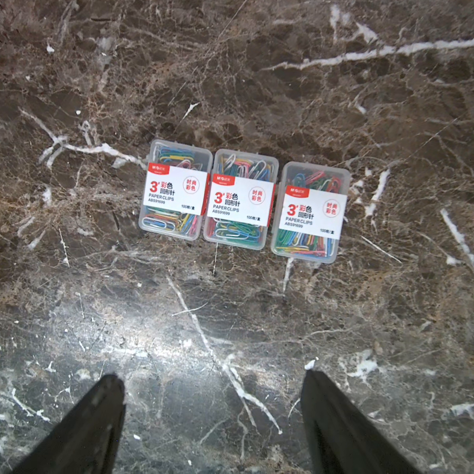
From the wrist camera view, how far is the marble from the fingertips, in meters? 0.266 metres
